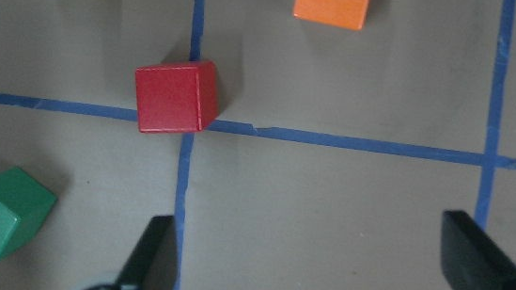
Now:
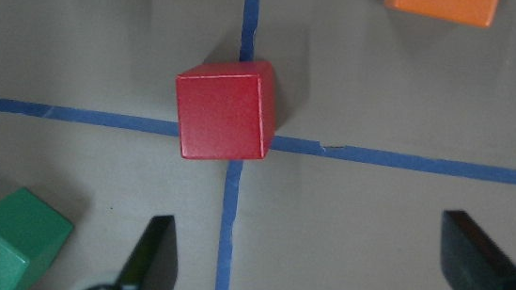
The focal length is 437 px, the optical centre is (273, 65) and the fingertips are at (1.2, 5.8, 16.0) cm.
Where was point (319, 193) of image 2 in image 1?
[253, 166]
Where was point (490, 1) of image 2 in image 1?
[360, 11]
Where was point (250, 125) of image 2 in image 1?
[190, 106]
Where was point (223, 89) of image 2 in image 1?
[170, 78]
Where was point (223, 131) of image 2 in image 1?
[170, 110]
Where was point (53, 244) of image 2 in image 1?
[39, 210]
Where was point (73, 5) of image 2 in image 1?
[60, 17]
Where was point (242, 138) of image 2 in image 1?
[185, 115]
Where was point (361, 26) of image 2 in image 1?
[281, 33]
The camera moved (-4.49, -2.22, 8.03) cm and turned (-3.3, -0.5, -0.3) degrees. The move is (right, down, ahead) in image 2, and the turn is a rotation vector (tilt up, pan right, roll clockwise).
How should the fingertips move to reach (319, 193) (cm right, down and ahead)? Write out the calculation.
Match in image 1: (253, 166)
Lens distortion: small
With the camera's turn undone = (253, 166) rotated by (3.3, 0.5, 0.3) degrees = (257, 140)
Shift in x = 257 - 319 = -62 px
Pixels from centre = 257 - 273 = -16 px
Depth = (focal length · move right - pixels from centre · move ahead) / shift = (437 · (-4.49) - (-16) · 8.03) / (-62) = (-1962.13 - (-128.48)) / (-62) = -1833.65 / (-62) = 29.6 cm
Right of the camera = (x - centre x) · depth / focal length = (319 - 273) · 29.6 / 437 = 3.1 cm
Down from the camera = (y - centre y) · depth / focal length = (193 - 65) · 29.6 / 437 = 8.7 cm
From the fingertips = (right, down, depth) - fingertips = (3.1, 8.7, 29.6) - (1.2, 5.8, 16.0) = (1.9, 2.9, 13.6) cm
Between the fingers? no
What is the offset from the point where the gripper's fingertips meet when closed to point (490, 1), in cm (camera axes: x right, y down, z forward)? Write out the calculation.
Match in image 1: (360, 11)
Lens distortion: small
With the camera's turn undone = (360, 11) rotated by (3.3, 0.5, 0.3) degrees = (365, -14)
Shift in x = 365 - 490 = -125 px
Pixels from centre = 365 - 273 = 92 px
Depth = (focal length · move right - pixels from centre · move ahead) / shift = (437 · (-4.49) - 92 · 8.03) / (-125) = (-1962.13 - 738.76) / (-125) = -2700.89 / (-125) = 21.6 cm
Right of the camera = (x - centre x) · depth / focal length = (490 - 273) · 21.6 / 437 = 10.7 cm
Down from the camera = (y - centre y) · depth / focal length = (1 - 65) · 21.6 / 437 = -3.2 cm
From the fingertips = (right, down, depth) - fingertips = (10.7, -3.2, 21.6) - (1.2, 5.8, 16.0) = (9.5, -9.0, 5.6) cm
Between the fingers? no
